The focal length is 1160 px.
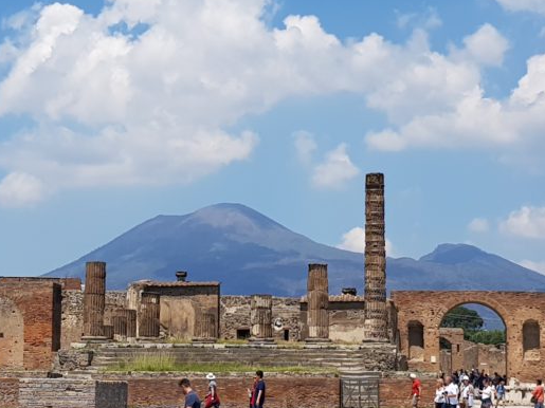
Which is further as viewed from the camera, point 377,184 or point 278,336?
point 278,336

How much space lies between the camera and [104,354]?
115ft

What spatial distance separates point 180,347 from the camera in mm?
35295

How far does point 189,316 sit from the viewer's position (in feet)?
171

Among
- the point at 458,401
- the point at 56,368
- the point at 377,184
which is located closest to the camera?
the point at 458,401

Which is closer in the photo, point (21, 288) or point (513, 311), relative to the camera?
point (21, 288)

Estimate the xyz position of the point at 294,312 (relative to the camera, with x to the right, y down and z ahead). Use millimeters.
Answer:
(1032, 5077, 54071)

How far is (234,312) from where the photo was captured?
178 ft

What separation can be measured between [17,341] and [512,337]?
24441 mm

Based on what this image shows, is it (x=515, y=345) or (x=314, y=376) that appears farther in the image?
(x=515, y=345)

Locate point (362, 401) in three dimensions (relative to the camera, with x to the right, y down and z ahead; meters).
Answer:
(2.27, 5.00, 29.35)

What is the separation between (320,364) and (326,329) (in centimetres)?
743

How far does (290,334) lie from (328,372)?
21.5 metres

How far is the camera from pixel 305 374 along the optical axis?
2967cm

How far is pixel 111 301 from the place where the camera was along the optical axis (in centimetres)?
5538

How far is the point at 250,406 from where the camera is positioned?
80.9 feet

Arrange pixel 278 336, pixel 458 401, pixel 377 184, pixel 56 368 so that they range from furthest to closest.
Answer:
pixel 278 336 > pixel 377 184 > pixel 56 368 > pixel 458 401

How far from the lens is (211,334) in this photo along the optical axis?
50152 millimetres

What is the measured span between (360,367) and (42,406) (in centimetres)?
1598

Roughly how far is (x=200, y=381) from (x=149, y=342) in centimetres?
785

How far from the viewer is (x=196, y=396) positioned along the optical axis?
42.7ft

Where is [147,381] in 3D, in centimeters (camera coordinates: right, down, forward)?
(-319, 453, 2938)

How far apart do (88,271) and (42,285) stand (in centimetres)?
345
